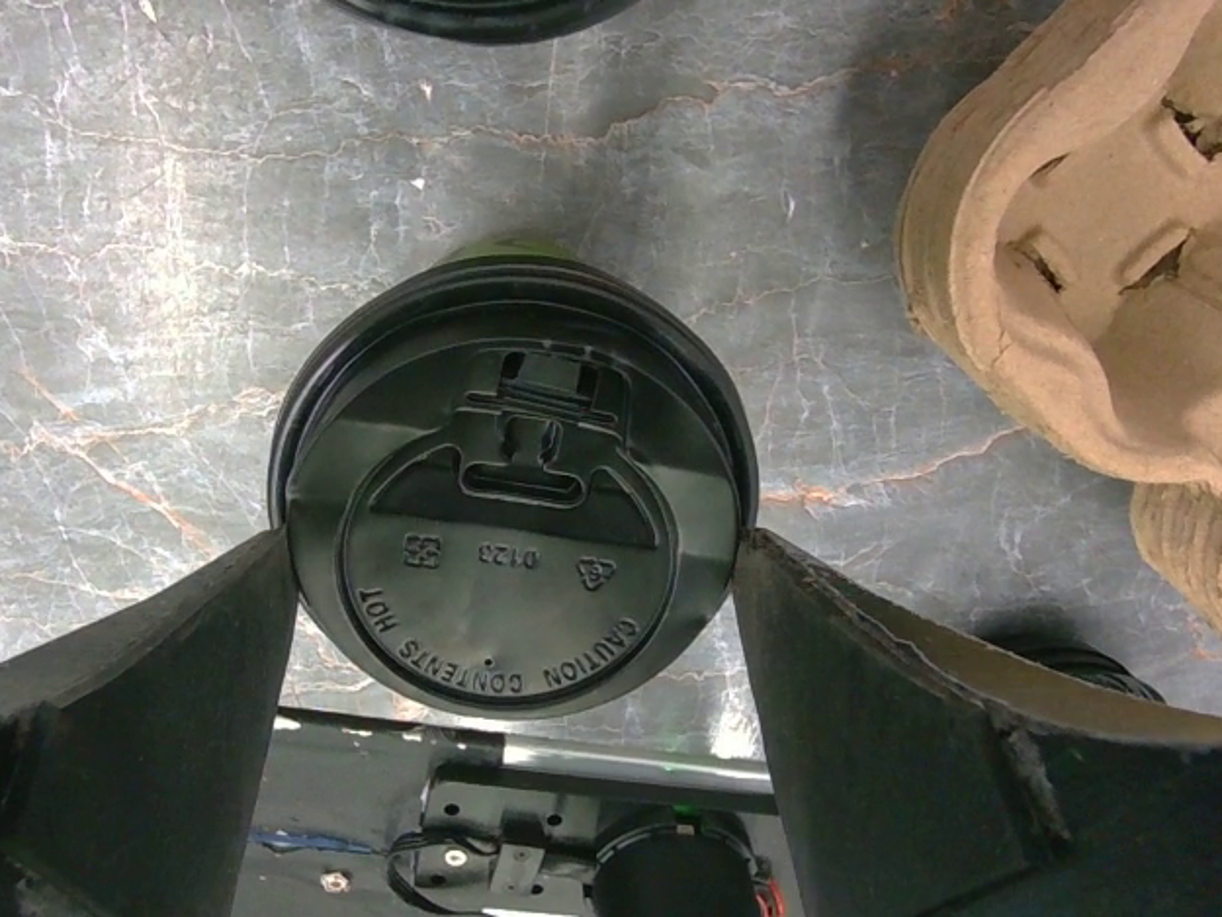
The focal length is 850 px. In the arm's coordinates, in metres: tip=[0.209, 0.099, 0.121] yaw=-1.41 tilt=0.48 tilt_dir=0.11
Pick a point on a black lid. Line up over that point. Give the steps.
Black lid: pixel (511, 485)
Going straight down, the gripper lands at: (512, 545)
Error right in the picture ≈ 0.000 m
Error up in the picture ≈ 0.013 m
Picture right, in the arm's axes = (cos(yaw), sin(yaw)) = (cos(-1.41), sin(-1.41)) = (0.160, -0.987)
Picture up, in the arm's axes = (-sin(yaw), cos(yaw)) = (0.987, 0.160)
Move = error right × picture right + error up × picture up = 0.000 × (0.160, -0.987) + 0.013 × (0.987, 0.160) = (0.013, 0.002) m
Goal = tip + move = (0.209, 0.099) + (0.013, 0.002) = (0.222, 0.101) m
Length of the move = √(0.013² + 0.002²) = 0.013 m
Lined up before the move (within 0.02 m)? 0.013 < 0.02, so yes
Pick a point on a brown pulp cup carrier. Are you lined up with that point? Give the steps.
Brown pulp cup carrier: pixel (1127, 212)
Going straight down, the gripper lands at: (512, 545)
Error right in the picture ≈ 0.158 m
Error up in the picture ≈ 0.045 m
Picture right, in the arm's axes = (cos(yaw), sin(yaw)) = (cos(-1.41), sin(-1.41)) = (0.160, -0.987)
Picture up, in the arm's axes = (-sin(yaw), cos(yaw)) = (0.987, 0.160)
Move = error right × picture right + error up × picture up = 0.158 × (0.160, -0.987) + 0.045 × (0.987, 0.160) = (0.070, -0.149) m
Goal = tip + move = (0.209, 0.099) + (0.070, -0.149) = (0.279, -0.050) m
Length of the move = √(0.070² + (-0.149)²) = 0.165 m
Lined up (within 0.02 m)? 0.165 ≥ 0.02, so no
